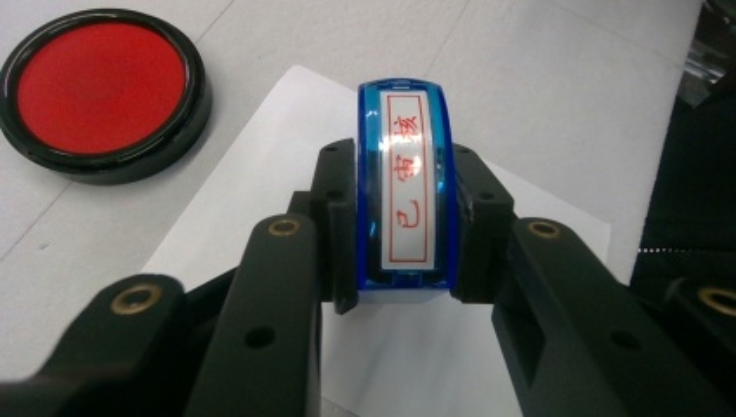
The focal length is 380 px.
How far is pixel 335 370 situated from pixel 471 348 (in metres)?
0.05

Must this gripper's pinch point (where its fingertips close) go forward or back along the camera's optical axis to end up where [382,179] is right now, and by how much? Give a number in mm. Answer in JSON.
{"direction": "back", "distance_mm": 17}

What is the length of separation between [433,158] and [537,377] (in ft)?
0.17

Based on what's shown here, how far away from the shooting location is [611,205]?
153mm

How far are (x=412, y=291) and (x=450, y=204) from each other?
0.02 meters

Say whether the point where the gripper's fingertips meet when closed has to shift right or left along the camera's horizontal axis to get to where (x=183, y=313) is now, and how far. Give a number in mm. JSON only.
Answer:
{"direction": "left", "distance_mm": 34}

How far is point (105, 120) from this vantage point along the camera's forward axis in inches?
5.10

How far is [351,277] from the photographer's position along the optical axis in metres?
0.09

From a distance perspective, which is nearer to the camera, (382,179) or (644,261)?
(382,179)

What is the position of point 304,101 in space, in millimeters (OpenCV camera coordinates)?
(-26, -44, 153)

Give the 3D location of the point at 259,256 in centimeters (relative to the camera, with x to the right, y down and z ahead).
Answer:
(-2.0, 0.9, 6.8)

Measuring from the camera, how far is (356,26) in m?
0.17

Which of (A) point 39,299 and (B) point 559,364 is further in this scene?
(A) point 39,299

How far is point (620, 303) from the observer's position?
0.06m

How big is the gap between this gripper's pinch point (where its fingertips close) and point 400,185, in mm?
18

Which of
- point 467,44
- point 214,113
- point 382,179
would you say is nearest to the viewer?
point 382,179

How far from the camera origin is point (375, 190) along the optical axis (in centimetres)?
9.0

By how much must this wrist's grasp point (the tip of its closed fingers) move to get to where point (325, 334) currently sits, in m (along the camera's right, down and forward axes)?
(-0.019, 0.046, 0.017)

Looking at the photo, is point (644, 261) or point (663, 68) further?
point (663, 68)

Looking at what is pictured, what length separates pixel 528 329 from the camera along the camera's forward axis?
0.07 metres

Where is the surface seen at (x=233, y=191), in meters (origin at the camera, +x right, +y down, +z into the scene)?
(-0.049, -0.006, 0.138)

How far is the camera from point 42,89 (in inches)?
5.15

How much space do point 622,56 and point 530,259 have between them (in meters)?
0.17

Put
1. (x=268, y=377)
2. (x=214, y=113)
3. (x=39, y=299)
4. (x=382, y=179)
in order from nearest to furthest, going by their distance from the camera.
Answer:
(x=268, y=377), (x=382, y=179), (x=39, y=299), (x=214, y=113)

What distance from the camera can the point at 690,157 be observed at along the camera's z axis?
0.19m

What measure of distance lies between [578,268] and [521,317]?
0.69 inches

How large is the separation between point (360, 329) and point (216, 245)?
0.189ft
